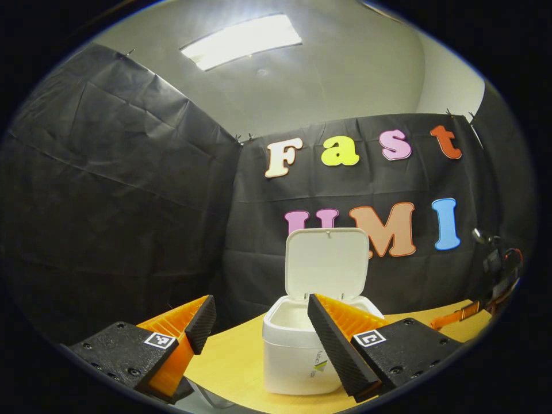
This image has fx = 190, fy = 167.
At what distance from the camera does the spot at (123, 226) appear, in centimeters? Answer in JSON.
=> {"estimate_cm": 49.1}
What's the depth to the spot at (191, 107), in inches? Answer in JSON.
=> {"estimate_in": 31.9}
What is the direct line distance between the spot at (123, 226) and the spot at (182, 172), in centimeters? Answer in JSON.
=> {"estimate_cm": 42.9}
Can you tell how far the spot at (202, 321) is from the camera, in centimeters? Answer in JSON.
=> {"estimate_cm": 9.2}
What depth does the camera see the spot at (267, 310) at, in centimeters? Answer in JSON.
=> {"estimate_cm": 98.0}
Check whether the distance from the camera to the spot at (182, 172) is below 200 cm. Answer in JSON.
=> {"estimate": true}
